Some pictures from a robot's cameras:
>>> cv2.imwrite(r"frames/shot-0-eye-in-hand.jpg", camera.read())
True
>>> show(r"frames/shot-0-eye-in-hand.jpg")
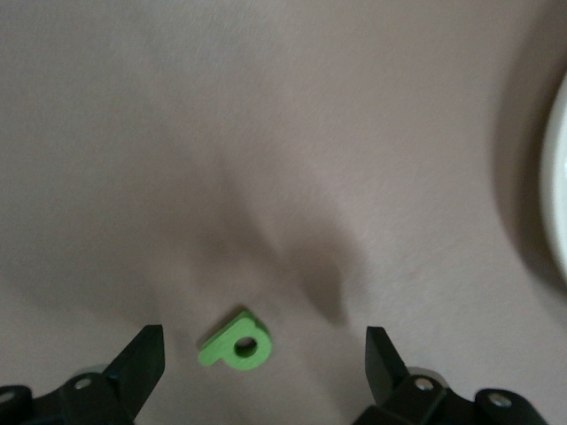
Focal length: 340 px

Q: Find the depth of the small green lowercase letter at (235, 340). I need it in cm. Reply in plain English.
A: Close to 15.8 centimeters.
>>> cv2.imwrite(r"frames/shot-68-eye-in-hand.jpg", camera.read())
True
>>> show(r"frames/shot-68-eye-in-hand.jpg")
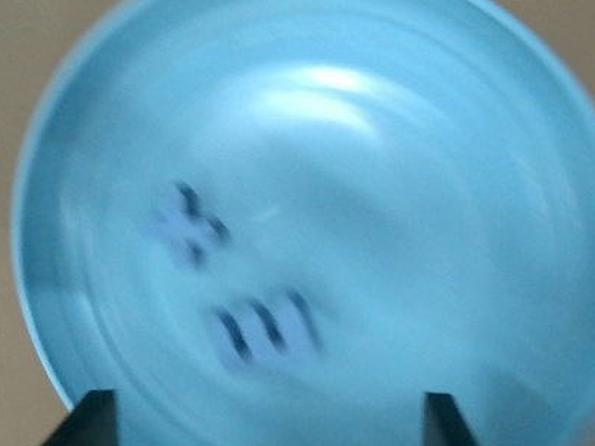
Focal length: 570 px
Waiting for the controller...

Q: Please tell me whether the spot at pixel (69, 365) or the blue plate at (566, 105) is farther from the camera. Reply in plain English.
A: That's the spot at pixel (69, 365).
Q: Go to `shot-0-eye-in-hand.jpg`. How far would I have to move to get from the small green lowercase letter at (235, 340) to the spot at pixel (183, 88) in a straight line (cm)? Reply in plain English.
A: Close to 11.4 centimeters.
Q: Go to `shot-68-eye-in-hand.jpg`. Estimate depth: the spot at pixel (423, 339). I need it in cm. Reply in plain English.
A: Somewhere near 19.8 centimeters.
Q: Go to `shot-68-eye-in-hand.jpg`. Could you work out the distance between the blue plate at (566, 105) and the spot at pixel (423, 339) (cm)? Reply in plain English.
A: Roughly 9.0 centimeters in a straight line.
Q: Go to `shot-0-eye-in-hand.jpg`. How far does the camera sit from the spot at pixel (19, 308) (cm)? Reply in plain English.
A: Around 15.6 centimeters.
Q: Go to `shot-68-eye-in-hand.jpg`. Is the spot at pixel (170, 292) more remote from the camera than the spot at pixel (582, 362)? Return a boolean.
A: true
